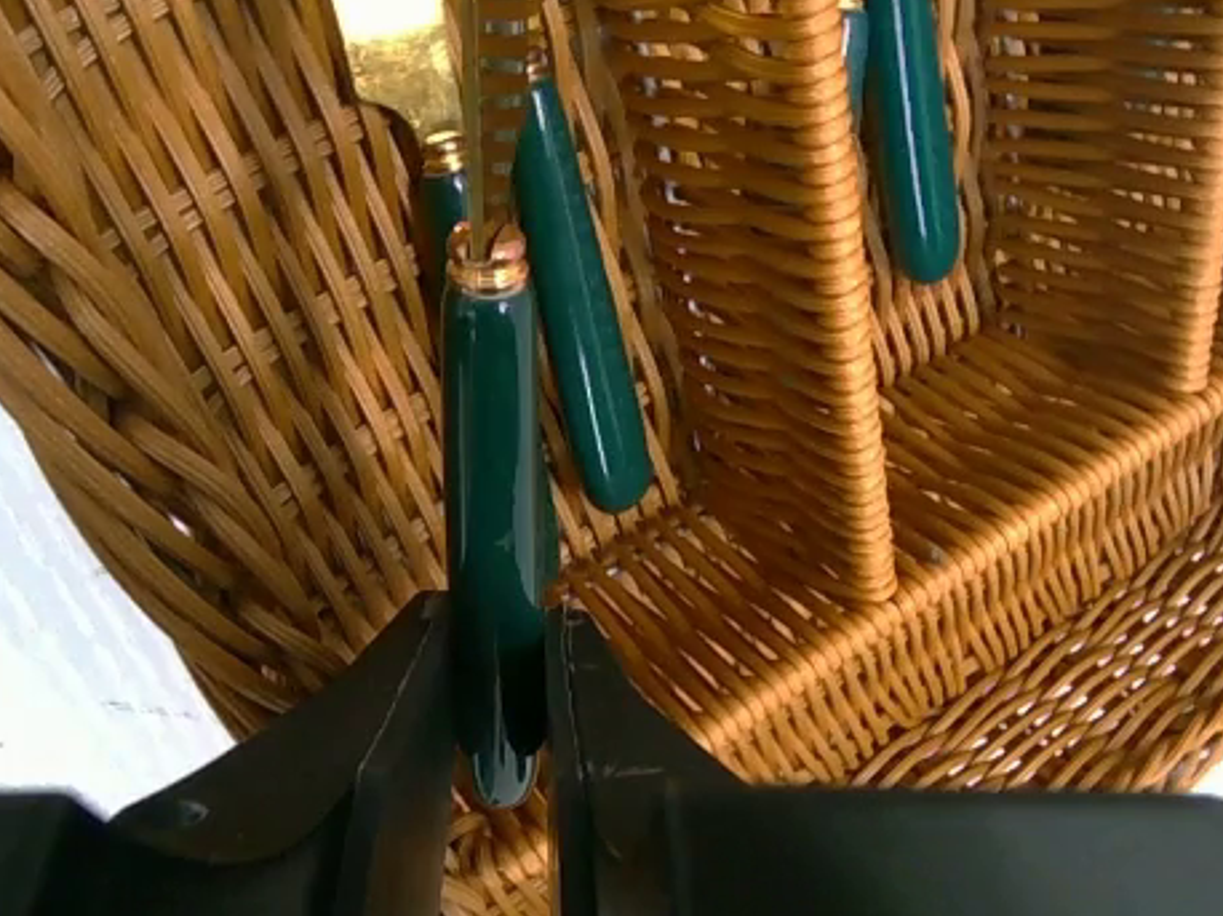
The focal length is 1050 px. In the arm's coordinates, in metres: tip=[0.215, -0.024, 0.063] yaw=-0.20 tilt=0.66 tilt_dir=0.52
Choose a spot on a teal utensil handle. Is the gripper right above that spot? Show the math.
Teal utensil handle: pixel (906, 100)
Where the gripper would land: (371, 495)
Error right in the picture ≈ 0.106 m
Error up in the picture ≈ 0.062 m
Picture right, in the arm's axes = (cos(yaw), sin(yaw)) = (cos(-0.20), sin(-0.20)) = (0.980, -0.199)
Picture up, in the arm's axes = (-sin(yaw), cos(yaw)) = (0.199, 0.980)
Move = error right × picture right + error up × picture up = 0.106 × (0.980, -0.199) + 0.062 × (0.199, 0.980) = (0.116, 0.040) m
Target = tip + move = (0.215, -0.024) + (0.116, 0.040) = (0.331, 0.016) m
Distance to move = √(0.116² + 0.040²) = 0.123 m
Lined up (within 0.02 m)? 0.123 ≥ 0.02, so no
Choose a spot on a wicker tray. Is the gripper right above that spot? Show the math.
Wicker tray: pixel (1032, 519)
Where the gripper would land: (371, 495)
Error right in the picture ≈ 0.108 m
Error up in the picture ≈ -0.008 m
Picture right, in the arm's axes = (cos(yaw), sin(yaw)) = (cos(-0.20), sin(-0.20)) = (0.980, -0.199)
Picture up, in the arm's axes = (-sin(yaw), cos(yaw)) = (0.199, 0.980)
Move = error right × picture right + error up × picture up = 0.108 × (0.980, -0.199) + (-0.008) × (0.199, 0.980) = (0.104, -0.029) m
Target = tip + move = (0.215, -0.024) + (0.104, -0.029) = (0.319, -0.053) m
Distance to move = √(0.104² + (-0.029)²) = 0.108 m
Lined up (within 0.02 m)? 0.108 ≥ 0.02, so no
